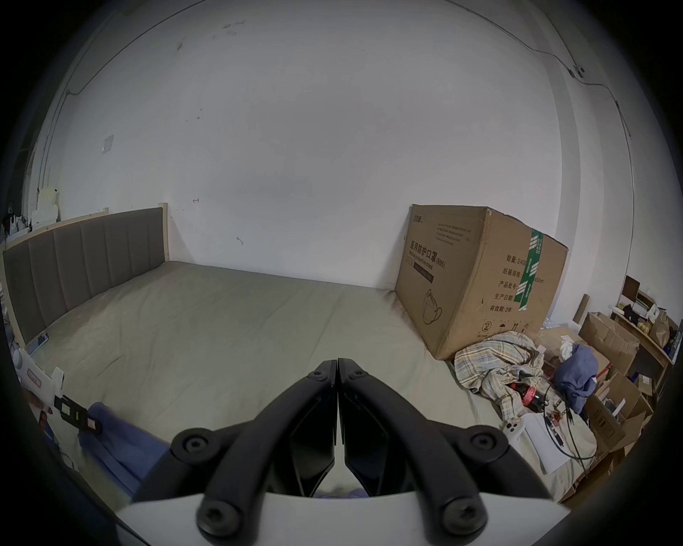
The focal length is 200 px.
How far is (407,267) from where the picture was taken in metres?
1.004

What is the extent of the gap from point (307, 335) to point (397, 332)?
1.094ft

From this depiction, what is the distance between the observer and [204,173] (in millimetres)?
916

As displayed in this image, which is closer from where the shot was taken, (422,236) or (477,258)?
(477,258)

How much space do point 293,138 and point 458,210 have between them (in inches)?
34.27

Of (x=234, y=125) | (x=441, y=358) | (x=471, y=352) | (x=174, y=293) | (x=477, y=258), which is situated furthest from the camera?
(x=234, y=125)

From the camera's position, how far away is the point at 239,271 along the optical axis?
1056 millimetres

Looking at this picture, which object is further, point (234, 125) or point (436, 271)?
point (234, 125)

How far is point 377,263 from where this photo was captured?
3.673ft

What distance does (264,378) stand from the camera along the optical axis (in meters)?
0.424

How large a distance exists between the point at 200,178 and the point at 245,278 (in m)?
0.684

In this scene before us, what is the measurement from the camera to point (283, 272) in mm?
1119

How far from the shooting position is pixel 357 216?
1.035m

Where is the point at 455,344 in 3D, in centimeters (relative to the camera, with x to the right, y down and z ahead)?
(36.9, 23.1, 56.2)

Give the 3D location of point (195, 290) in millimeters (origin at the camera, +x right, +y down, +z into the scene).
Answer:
(-656, 74, 750)

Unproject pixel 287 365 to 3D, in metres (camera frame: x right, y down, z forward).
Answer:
(-0.142, 0.241, 0.482)

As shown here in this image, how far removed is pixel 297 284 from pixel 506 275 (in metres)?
0.898

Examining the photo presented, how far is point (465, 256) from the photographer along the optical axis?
52.7 centimetres

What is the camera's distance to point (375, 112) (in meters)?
0.846

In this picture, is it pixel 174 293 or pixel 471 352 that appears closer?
pixel 471 352

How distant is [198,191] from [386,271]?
4.022ft

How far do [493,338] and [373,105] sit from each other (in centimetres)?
121.2

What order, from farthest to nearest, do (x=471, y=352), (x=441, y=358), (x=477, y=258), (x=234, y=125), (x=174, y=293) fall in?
(x=234, y=125) → (x=174, y=293) → (x=441, y=358) → (x=471, y=352) → (x=477, y=258)
